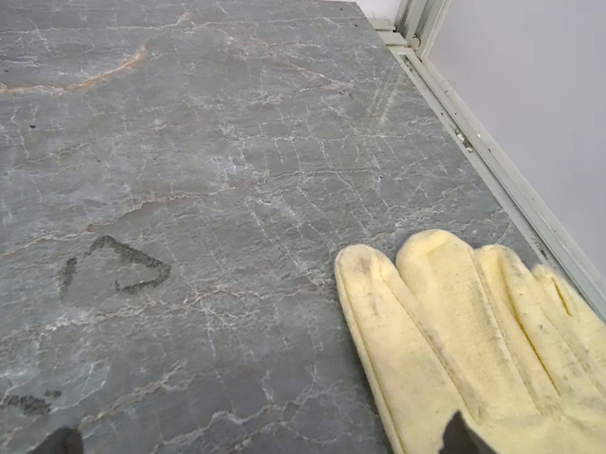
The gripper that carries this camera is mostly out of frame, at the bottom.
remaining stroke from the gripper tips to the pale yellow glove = 81 mm
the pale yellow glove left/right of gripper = Right
